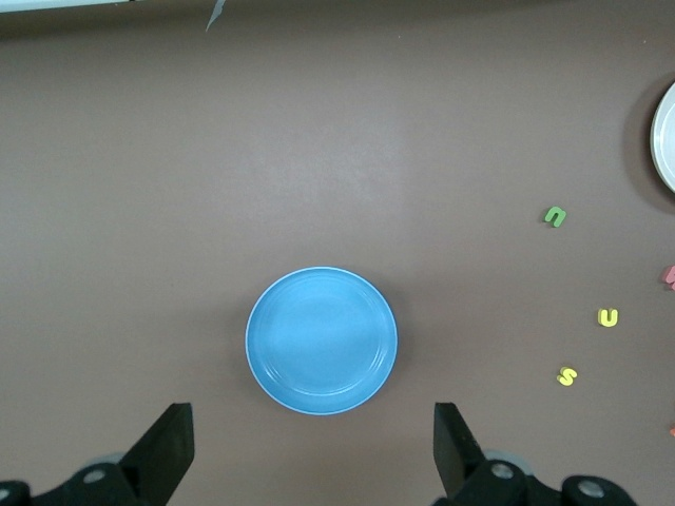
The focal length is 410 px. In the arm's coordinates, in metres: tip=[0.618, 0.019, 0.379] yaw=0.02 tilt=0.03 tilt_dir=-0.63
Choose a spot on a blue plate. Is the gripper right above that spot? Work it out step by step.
Blue plate: pixel (322, 339)
Spot straight below the gripper: (327, 275)
Offset right in the picture ≈ -0.009 m
Offset up in the picture ≈ -0.088 m
Picture right, in the arm's axes = (cos(yaw), sin(yaw)) = (cos(0.02), sin(0.02)) = (1.000, 0.020)
Picture up, in the arm's axes = (-sin(yaw), cos(yaw)) = (-0.020, 1.000)
Move = offset right × picture right + offset up × picture up = -0.009 × (1.000, 0.020) + (-0.088) × (-0.020, 1.000) = (-0.007, -0.088) m
Target = tip + move = (0.618, 0.019) + (-0.007, -0.088) = (0.611, -0.069) m
Distance to move = √((-0.007)² + (-0.088)²) = 0.088 m
Lined up (within 0.02 m)? 0.088 ≥ 0.02, so no
